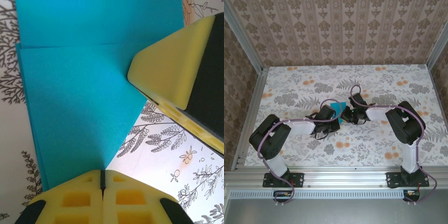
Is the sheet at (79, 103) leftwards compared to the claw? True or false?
True.
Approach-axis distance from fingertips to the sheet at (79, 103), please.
9mm.
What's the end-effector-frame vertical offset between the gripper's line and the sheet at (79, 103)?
39mm up.
